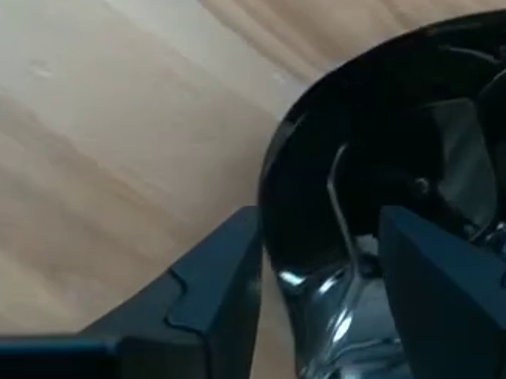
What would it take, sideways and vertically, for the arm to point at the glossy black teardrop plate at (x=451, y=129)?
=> Right by 1.2 inches, then up by 0.6 inches.
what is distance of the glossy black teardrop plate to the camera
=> ~4.8 inches.
